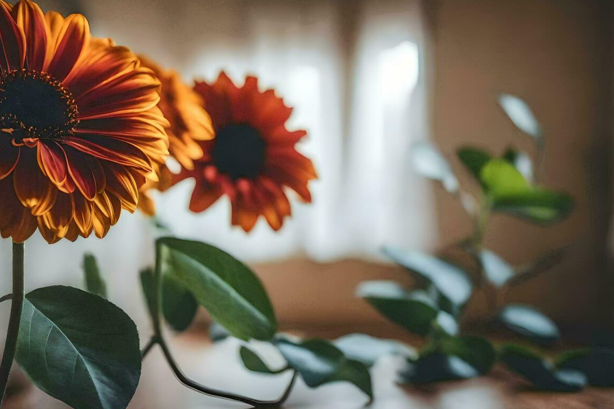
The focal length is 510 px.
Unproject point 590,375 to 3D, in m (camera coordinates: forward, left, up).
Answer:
(0.58, -0.32, -0.19)

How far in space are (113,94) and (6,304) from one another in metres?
0.22

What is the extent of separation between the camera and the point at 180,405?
1.58 feet

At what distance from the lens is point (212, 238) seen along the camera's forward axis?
3.68 feet

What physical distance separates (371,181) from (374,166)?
4cm

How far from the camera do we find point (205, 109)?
433 millimetres

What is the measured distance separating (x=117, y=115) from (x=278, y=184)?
0.15 m

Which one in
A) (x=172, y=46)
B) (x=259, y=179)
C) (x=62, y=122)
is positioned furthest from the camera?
(x=172, y=46)

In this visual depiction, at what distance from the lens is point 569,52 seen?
117cm

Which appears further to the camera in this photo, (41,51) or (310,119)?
(310,119)

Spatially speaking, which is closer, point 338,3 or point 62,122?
point 62,122

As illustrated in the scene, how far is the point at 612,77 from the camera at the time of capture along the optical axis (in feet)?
3.73

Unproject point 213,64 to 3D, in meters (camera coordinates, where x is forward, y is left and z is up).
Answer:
(1.14, 0.21, 0.31)

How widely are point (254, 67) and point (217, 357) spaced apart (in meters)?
0.68

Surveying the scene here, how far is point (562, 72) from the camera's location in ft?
3.86

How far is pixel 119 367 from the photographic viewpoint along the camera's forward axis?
0.30 meters

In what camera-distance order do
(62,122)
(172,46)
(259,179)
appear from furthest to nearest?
(172,46), (259,179), (62,122)

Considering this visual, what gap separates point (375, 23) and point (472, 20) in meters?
0.23

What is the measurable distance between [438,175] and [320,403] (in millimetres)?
355

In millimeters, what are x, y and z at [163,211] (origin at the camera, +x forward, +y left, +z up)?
(1069, 307, -16)

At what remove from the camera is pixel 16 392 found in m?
0.47

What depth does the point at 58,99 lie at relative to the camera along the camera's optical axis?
307 millimetres

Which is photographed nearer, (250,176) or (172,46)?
(250,176)
